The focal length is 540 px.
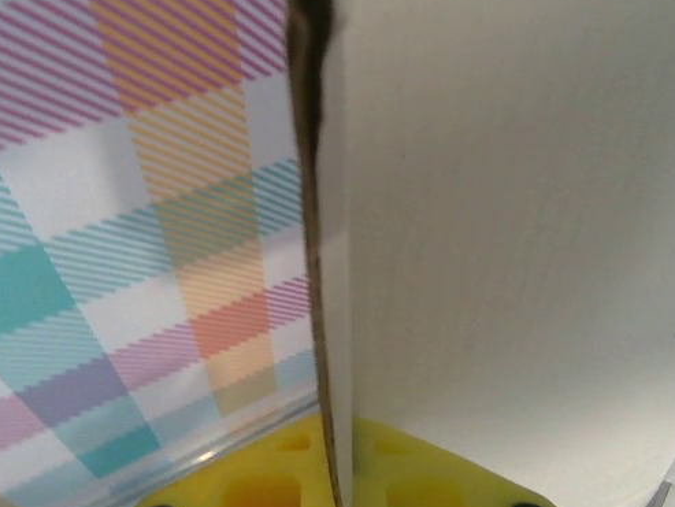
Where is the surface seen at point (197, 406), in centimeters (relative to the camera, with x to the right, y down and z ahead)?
(-18.5, 20.2, 71.2)

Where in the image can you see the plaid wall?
(66, 187)

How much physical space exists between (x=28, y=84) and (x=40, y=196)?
0.088 metres

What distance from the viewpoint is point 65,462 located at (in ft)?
2.113

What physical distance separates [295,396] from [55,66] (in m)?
0.633

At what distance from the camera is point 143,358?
57.6cm

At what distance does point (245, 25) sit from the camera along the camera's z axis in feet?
1.193

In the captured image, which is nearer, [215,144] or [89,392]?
[215,144]

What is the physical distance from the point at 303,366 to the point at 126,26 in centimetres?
55.4

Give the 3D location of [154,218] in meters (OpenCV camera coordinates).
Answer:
(-0.153, -0.029, 0.446)

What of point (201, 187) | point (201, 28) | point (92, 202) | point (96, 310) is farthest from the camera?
point (96, 310)

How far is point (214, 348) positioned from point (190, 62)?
1.200ft

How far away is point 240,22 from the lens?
36.1 centimetres

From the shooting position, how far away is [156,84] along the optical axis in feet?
1.190

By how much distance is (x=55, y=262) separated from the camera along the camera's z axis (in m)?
0.427

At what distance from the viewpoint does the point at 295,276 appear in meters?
0.607

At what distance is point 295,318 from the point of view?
67.5 centimetres

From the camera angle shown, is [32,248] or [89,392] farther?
[89,392]
